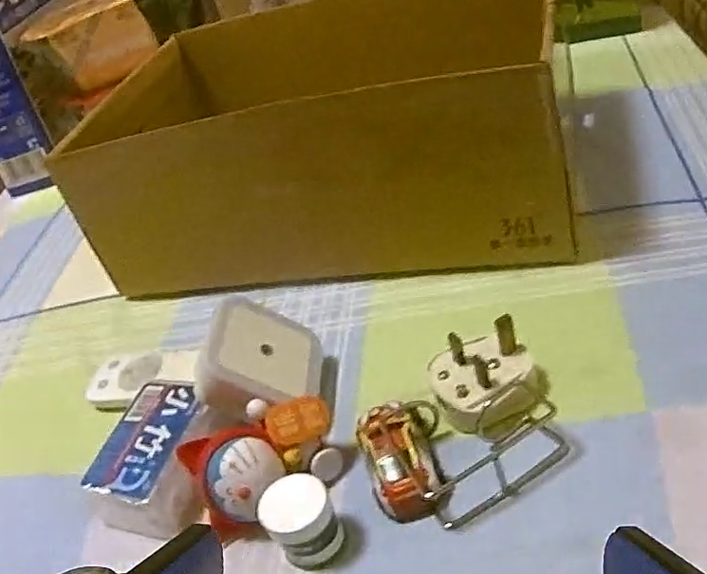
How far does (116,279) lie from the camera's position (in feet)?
1.671

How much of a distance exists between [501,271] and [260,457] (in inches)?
7.64

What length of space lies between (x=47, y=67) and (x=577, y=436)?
0.641 m

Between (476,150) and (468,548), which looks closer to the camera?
(468,548)

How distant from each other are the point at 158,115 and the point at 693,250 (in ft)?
1.391

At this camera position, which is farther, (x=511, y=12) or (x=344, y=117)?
(x=511, y=12)

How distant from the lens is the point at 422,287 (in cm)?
43.4

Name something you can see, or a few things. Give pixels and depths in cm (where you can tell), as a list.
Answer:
- small white-capped cylinder (301, 517): 28.2 cm
- wire clip (507, 470)
- blue-labelled plastic case (139, 460): 33.9 cm
- white three-pin plug (483, 375): 32.2 cm
- toy car (400, 470): 30.2 cm
- open cardboard box (339, 185): 41.1 cm

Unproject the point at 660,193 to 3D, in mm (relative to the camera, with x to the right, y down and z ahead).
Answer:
(202, -66, 441)

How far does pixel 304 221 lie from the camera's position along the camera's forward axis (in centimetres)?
43.4

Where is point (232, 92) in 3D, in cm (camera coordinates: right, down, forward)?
(-11.0, -17.7, 62.3)

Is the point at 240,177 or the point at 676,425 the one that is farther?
the point at 240,177

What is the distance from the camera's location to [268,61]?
1.956 ft

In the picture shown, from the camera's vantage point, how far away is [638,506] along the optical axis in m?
0.272

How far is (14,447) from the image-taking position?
42.8 cm

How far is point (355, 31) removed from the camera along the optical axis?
560 millimetres

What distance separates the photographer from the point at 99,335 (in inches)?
19.73

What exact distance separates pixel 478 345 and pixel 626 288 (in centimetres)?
9.9
